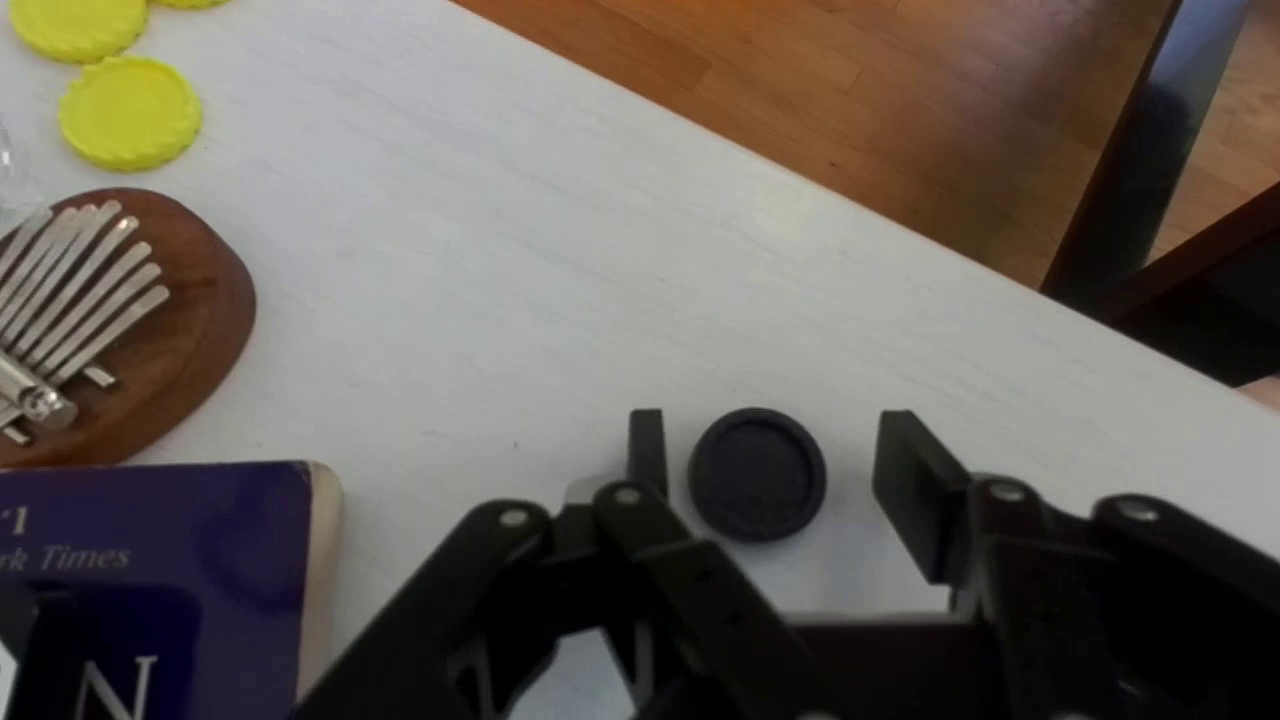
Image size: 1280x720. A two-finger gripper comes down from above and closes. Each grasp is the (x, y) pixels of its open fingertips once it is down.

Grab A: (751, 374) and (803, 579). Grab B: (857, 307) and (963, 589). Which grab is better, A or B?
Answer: A

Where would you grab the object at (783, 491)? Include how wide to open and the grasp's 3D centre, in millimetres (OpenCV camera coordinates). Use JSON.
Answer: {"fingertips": [[684, 389], [832, 568]], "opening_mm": 53, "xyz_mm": [26, 26, 172]}

